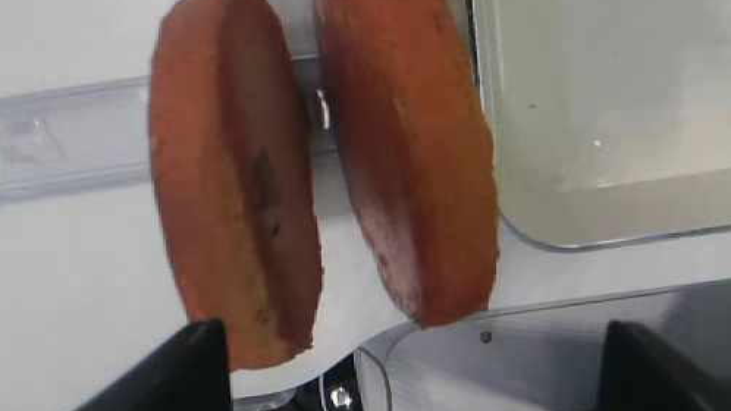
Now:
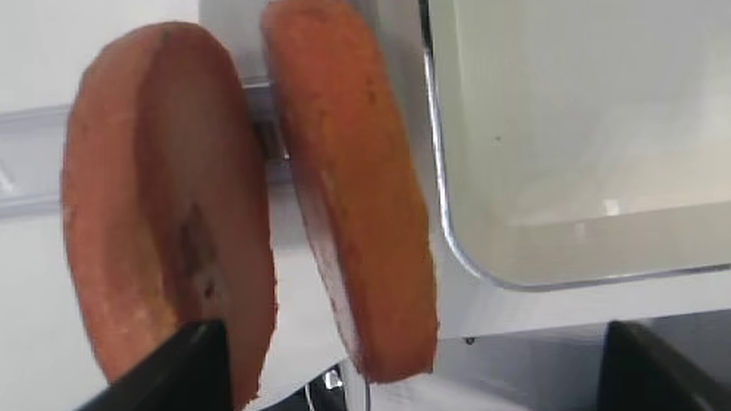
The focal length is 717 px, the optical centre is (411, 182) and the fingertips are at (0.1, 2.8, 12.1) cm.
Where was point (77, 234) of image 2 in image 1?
[163, 161]
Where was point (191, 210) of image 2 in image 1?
[260, 152]
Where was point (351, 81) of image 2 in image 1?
[418, 16]
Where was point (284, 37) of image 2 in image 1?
out of view
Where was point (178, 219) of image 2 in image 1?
[251, 157]
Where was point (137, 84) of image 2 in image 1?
[216, 26]
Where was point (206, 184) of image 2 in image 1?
[269, 133]
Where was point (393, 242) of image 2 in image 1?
[461, 165]
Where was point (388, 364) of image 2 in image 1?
[449, 298]
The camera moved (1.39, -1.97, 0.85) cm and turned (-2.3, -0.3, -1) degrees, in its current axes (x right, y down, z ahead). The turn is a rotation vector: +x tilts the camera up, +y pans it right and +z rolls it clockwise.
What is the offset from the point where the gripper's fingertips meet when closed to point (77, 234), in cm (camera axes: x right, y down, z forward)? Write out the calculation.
Same point in image 1: (163, 161)
Lens distortion: small
Corrected for the turn = (163, 161) rotated by (2.3, 0.3, 1) degrees = (167, 128)
Disparity in y = 128 - 234 = -106 px
Pixels from centre = 128 - 182 = -54 px
Depth = (focal length * move down - pixels from centre * move ahead) / disparity = (717 * (-1.97) - (-54) * 0.85) / (-106) = (-1412.49 - (-45.9)) / (-106) = -1366.59 / (-106) = 12.9 cm
Right of the camera = (x - centre x) * depth / focal length = (77 - 411) * 12.9 / 717 = -6.0 cm
Down from the camera = (y - centre y) * depth / focal length = (234 - 182) * 12.9 / 717 = 0.9 cm
Offset = (right, down, depth) - fingertips = (-6.0, 0.9, 12.9) - (0.1, 2.8, 12.1) = (-6.1, -1.9, 0.8) cm
Between the fingers? no
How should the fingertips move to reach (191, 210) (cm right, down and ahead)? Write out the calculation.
Same point in image 1: (260, 152)
Lens distortion: small
Corrected for the turn = (260, 152) rotated by (2.3, 0.3, 1) degrees = (264, 121)
Disparity in y = 121 - 210 = -89 px
Pixels from centre = 121 - 182 = -61 px
Depth = (focal length * move down - pixels from centre * move ahead) / disparity = (717 * (-1.97) - (-61) * 0.85) / (-89) = (-1412.49 - (-51.85)) / (-89) = -1360.64 / (-89) = 15.3 cm
Right of the camera = (x - centre x) * depth / focal length = (191 - 411) * 15.3 / 717 = -4.7 cm
Down from the camera = (y - centre y) * depth / focal length = (210 - 182) * 15.3 / 717 = 0.6 cm
Offset = (right, down, depth) - fingertips = (-4.7, 0.6, 15.3) - (0.1, 2.8, 12.1) = (-4.8, -2.2, 3.2) cm
Between the fingers? no
